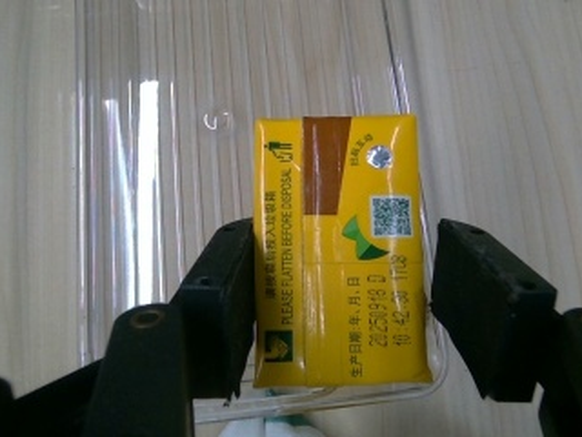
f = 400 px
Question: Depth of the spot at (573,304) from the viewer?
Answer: about 0.197 meters

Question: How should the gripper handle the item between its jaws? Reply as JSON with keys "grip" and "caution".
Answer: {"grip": "hold it gently by its left and right sides", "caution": "avoid squeezing hard, as it could crush or leak"}

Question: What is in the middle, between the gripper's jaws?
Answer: It is a yellow drink carton with printed text and a QR code.

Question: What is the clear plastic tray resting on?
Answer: The clear plastic tray is resting on a light wood-grain surface.

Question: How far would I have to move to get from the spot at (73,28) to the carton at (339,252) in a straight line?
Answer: about 0.234 meters

